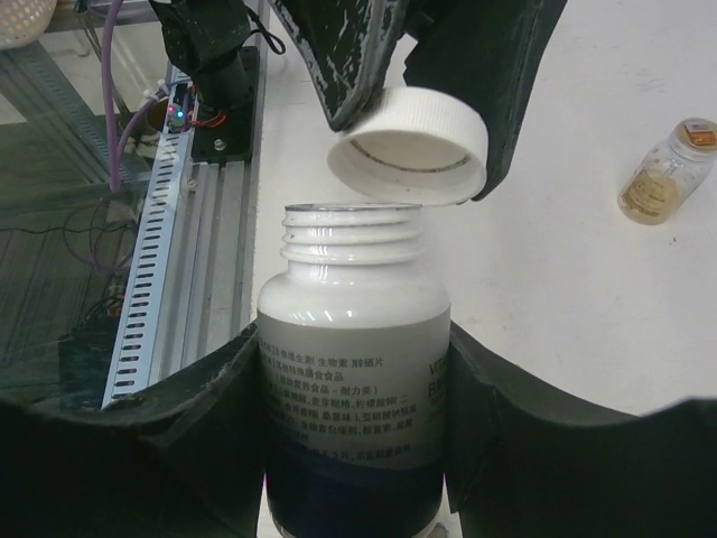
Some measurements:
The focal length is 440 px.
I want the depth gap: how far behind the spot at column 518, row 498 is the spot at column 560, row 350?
Approx. 11.9 in.
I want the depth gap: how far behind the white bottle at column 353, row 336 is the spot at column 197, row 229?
Approx. 14.2 in.
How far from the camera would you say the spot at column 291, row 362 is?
Approx. 4.0 in.
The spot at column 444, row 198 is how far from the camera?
Approx. 4.6 in.
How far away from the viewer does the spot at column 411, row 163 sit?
Approx. 4.4 in.
